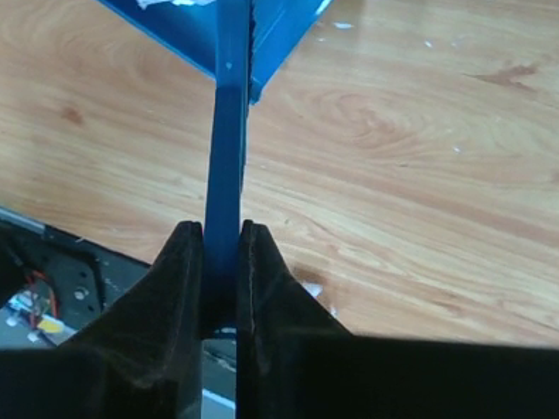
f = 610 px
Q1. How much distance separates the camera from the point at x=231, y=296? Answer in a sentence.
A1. The depth of the point at x=231, y=296 is 9.9 cm.

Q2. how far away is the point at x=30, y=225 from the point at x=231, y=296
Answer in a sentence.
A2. The straight-line distance between the point at x=231, y=296 and the point at x=30, y=225 is 43.1 cm.

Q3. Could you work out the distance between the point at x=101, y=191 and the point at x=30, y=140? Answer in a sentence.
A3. The straight-line distance between the point at x=101, y=191 and the point at x=30, y=140 is 6.4 cm.

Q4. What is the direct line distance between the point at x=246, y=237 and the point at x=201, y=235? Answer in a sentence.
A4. The segment joining the point at x=246, y=237 and the point at x=201, y=235 has a length of 0.9 cm.

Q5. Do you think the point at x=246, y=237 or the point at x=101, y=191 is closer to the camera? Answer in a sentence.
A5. Of the point at x=246, y=237 and the point at x=101, y=191, the lower depth value goes to the point at x=246, y=237.

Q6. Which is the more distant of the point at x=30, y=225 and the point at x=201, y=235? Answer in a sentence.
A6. Seen from the camera, of the point at x=30, y=225 and the point at x=201, y=235 the further one is the point at x=30, y=225.

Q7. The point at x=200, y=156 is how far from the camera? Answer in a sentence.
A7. From the viewpoint of this photo, the point at x=200, y=156 is 35.9 cm away.

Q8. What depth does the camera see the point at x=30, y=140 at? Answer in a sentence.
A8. Looking through the camera, the point at x=30, y=140 is about 41.7 cm away.

